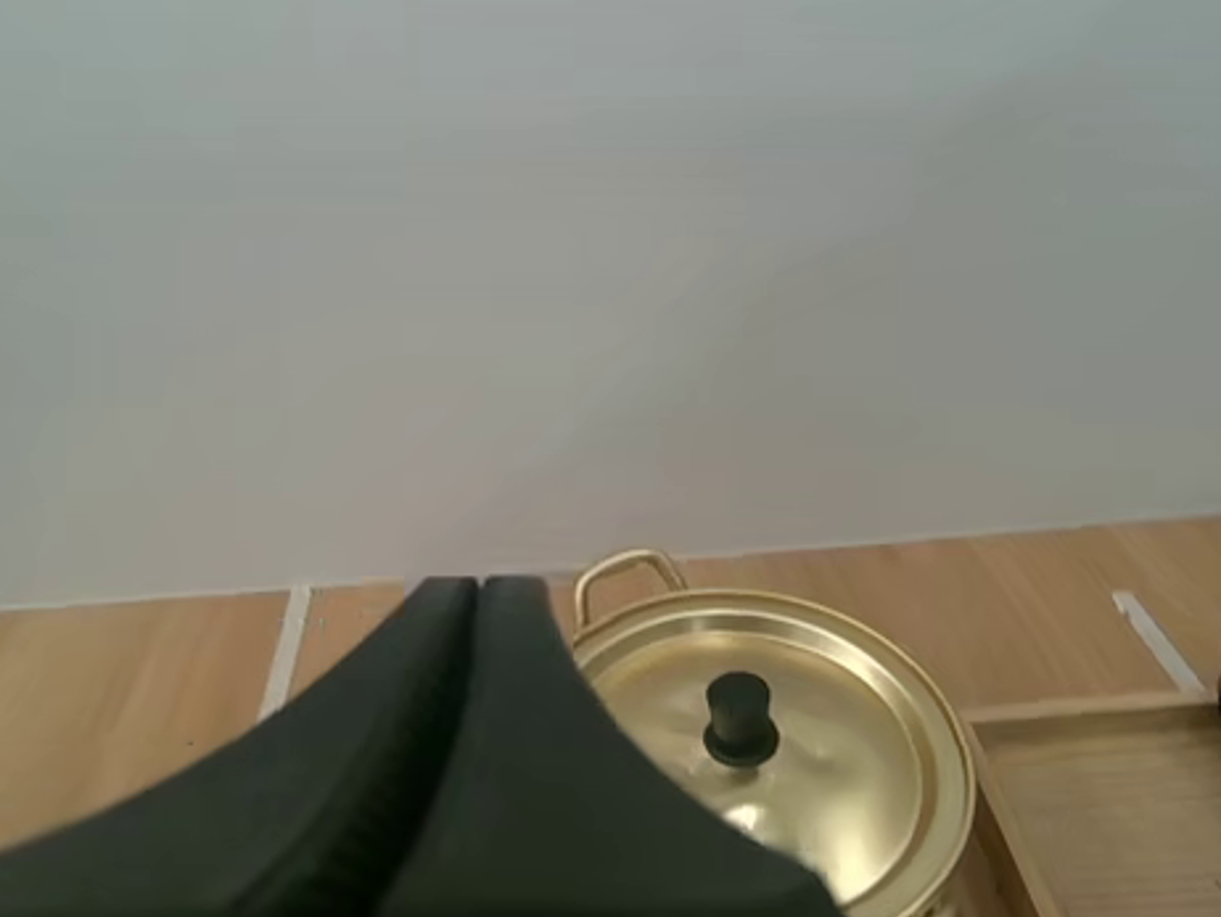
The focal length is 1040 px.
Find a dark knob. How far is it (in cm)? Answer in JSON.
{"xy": [741, 735], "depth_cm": 37.4}
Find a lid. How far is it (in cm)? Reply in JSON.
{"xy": [794, 720], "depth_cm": 39.4}
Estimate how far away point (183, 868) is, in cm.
5.5
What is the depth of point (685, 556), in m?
0.603
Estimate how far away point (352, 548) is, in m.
0.589
